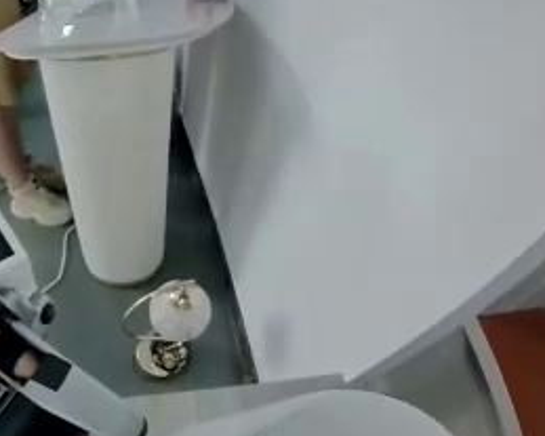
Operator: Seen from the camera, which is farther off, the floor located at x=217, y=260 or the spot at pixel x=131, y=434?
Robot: floor located at x=217, y=260
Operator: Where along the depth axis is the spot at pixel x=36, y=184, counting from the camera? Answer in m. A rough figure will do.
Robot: 1.08
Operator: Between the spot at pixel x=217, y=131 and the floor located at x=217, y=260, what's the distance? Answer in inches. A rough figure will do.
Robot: 18
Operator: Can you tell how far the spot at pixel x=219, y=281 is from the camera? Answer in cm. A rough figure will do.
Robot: 112
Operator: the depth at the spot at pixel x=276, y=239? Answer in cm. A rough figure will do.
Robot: 76
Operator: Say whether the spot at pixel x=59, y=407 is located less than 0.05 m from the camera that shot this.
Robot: no
